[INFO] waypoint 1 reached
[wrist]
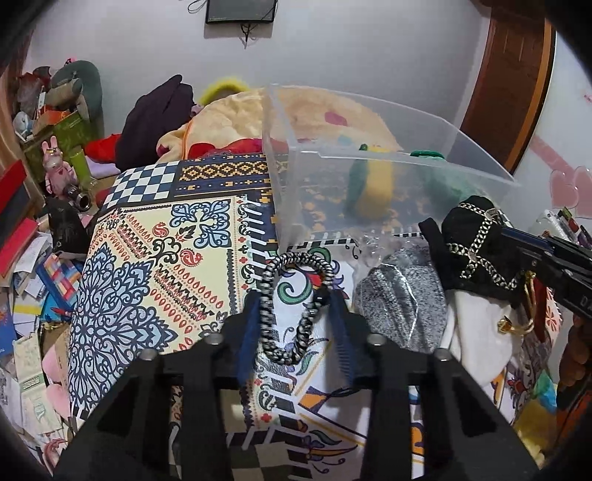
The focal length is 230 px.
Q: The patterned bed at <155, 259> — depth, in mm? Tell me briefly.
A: Approximately 138mm.
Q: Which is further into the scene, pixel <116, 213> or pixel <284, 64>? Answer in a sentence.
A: That would be pixel <284, 64>.
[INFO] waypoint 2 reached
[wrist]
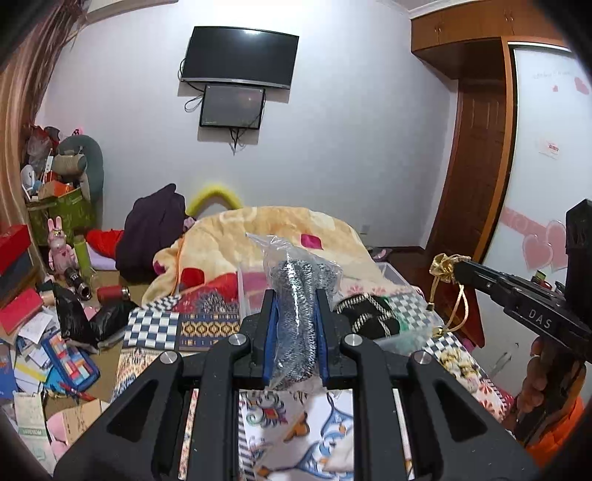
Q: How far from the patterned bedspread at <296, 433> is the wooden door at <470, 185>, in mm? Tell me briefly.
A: Roughly 2331mm in a straight line.
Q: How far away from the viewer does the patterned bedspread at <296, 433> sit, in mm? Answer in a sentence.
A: The patterned bedspread at <296, 433> sits about 172mm away.
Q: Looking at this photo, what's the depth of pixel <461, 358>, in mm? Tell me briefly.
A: Approximately 263mm.
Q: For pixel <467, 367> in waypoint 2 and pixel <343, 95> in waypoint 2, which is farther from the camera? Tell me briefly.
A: Pixel <343, 95> in waypoint 2, I'd say.
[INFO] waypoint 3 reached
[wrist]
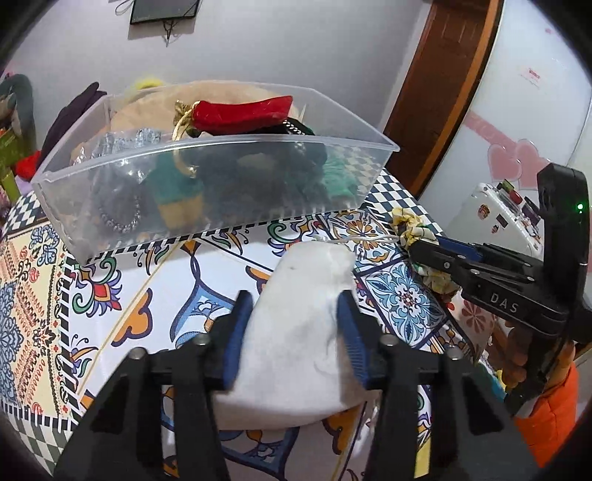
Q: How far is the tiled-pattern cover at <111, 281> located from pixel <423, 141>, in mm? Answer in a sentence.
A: They're about 2238mm apart.
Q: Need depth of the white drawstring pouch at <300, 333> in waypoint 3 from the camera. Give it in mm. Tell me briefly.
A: 99mm, roughly.
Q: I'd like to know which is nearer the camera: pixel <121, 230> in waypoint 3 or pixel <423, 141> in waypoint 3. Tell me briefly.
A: Going with pixel <121, 230> in waypoint 3.
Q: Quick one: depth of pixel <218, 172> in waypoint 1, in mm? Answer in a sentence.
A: It's roughly 211mm from the lens.
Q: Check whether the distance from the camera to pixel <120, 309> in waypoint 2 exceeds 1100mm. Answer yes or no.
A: No.
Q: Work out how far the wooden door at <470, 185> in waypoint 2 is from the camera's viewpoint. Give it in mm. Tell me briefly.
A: Roughly 1653mm.
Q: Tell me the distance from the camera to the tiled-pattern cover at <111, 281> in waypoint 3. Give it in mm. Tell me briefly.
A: 110mm, roughly.
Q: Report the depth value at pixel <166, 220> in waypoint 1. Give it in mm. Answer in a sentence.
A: I'd estimate 162mm.
